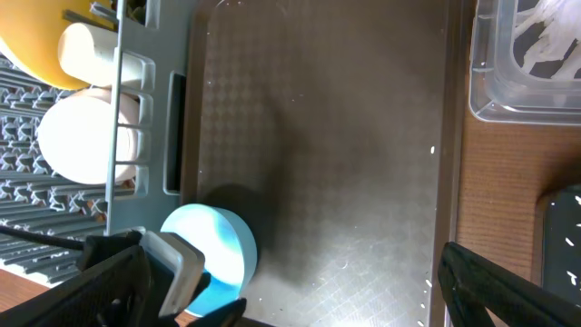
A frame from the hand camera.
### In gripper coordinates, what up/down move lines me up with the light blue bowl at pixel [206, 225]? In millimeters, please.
down by 139

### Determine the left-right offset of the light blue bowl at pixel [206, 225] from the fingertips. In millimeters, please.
left by 96

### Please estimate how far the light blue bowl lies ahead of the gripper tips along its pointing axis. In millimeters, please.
210

